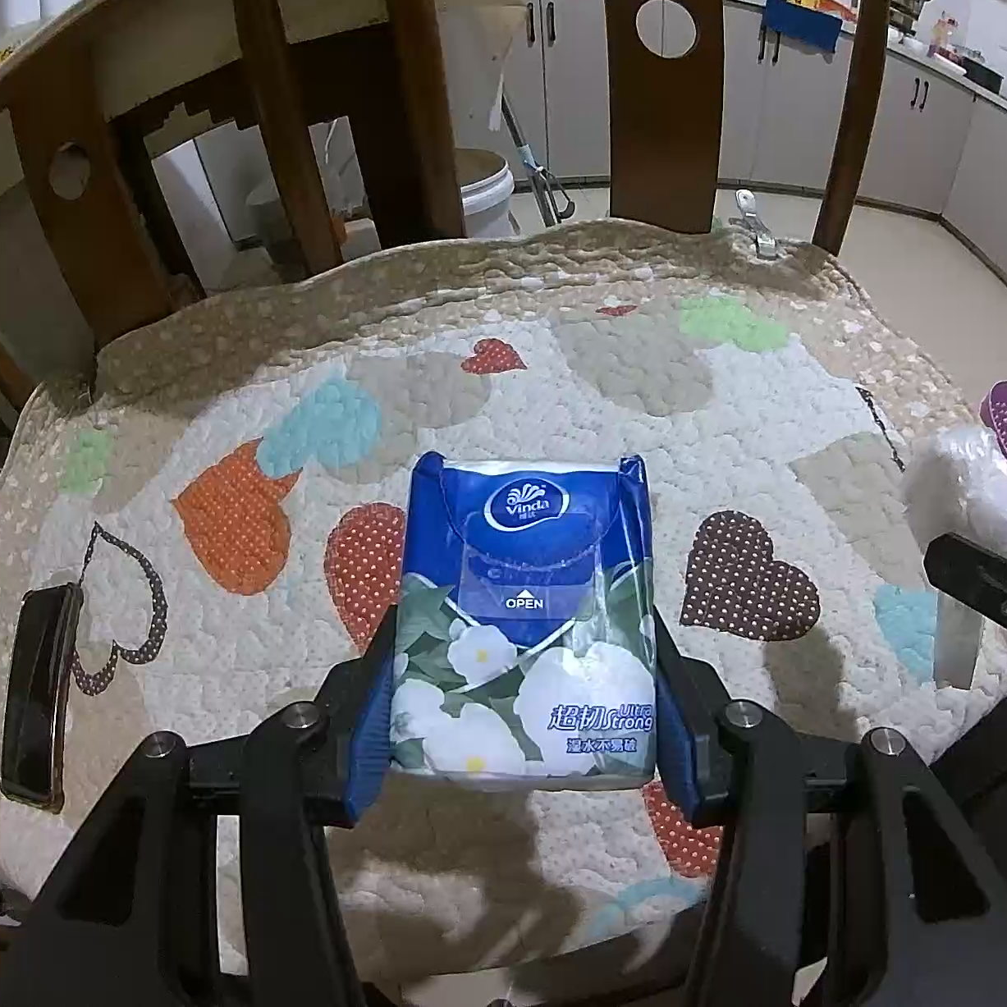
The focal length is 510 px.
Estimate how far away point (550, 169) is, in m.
1.387
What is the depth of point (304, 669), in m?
0.217
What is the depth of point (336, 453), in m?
0.294
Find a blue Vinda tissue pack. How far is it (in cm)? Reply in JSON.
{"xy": [524, 649], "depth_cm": 9.2}
